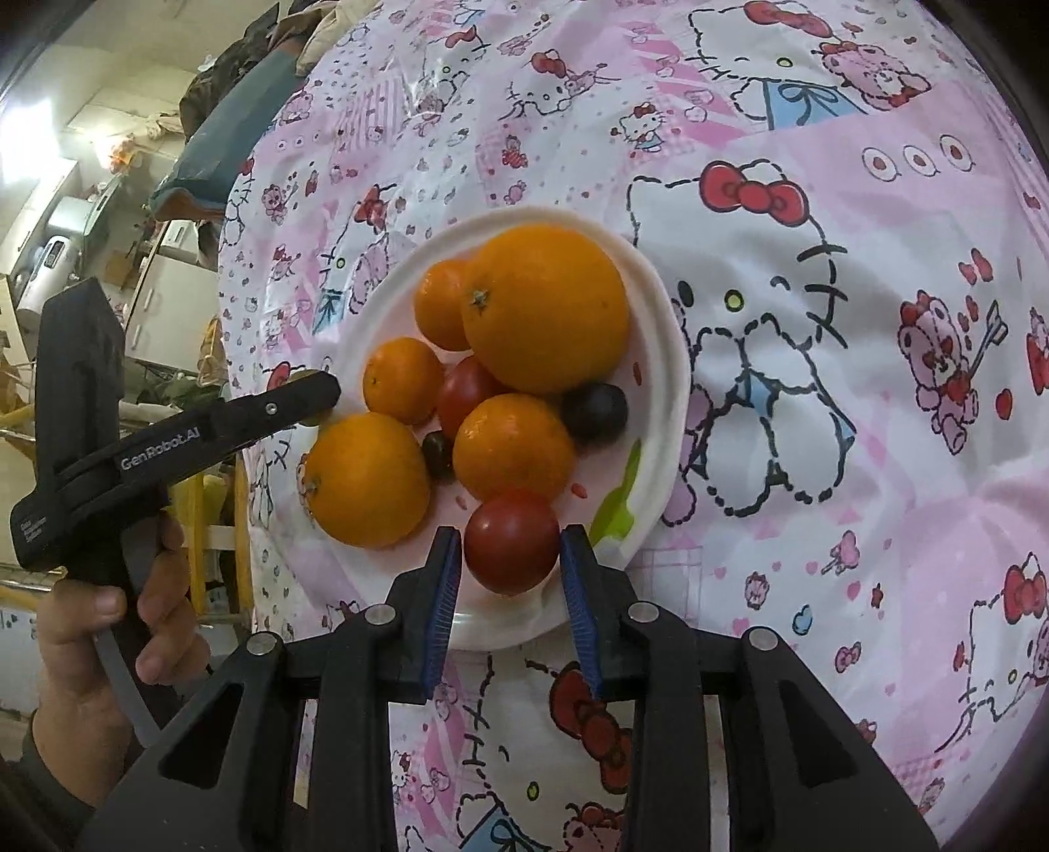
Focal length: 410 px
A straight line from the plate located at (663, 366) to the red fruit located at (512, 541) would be 7 centimeters long.
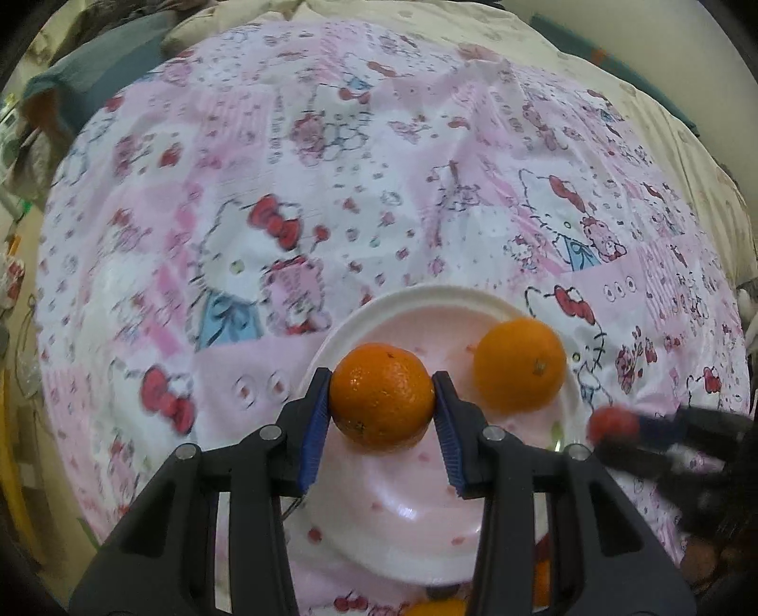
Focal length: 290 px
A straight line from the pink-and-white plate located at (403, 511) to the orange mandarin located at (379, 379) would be 12 centimeters long.
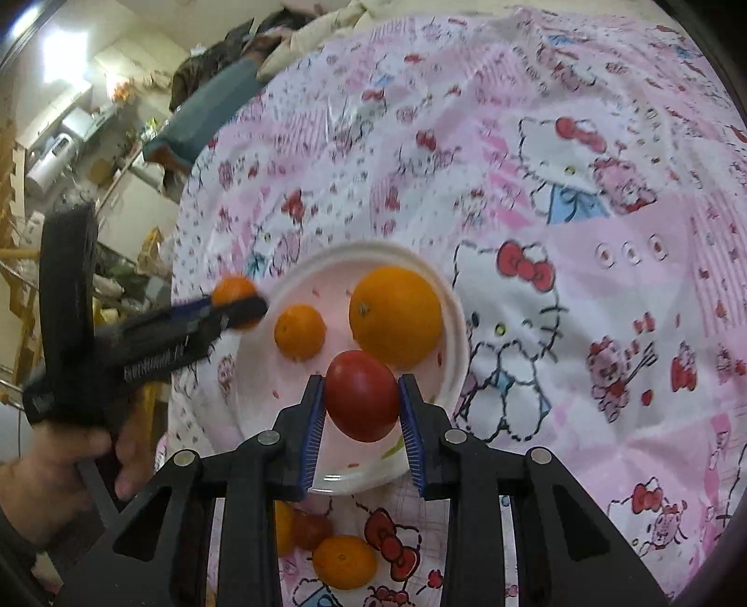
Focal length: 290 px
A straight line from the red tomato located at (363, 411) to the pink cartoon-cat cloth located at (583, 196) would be 21 centimeters long.
